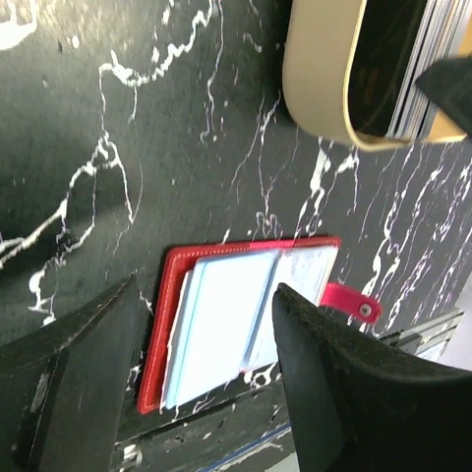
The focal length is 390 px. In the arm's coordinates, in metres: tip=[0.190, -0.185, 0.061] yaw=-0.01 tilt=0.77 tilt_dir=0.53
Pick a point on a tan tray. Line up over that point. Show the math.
Tan tray: pixel (324, 33)
Where the gripper would land: (140, 241)
Offset right in the image ≈ 0.079 m
Offset up in the image ≈ 0.087 m
Image right, in the arm's axes = (cos(yaw), sin(yaw)) = (cos(-0.01), sin(-0.01)) = (1.000, -0.010)
Image up, in the arm's axes = (-sin(yaw), cos(yaw)) = (0.010, 1.000)
Move = offset right × image right + offset up × image up = 0.079 × (1.000, -0.010) + 0.087 × (0.010, 1.000) = (0.080, 0.086) m
Target = tip + move = (0.190, -0.185) + (0.080, 0.086) = (0.270, -0.099) m
Distance to move = √(0.080² + 0.086²) = 0.117 m
Lined up already (within 0.02 m)? 0.117 ≥ 0.02, so no
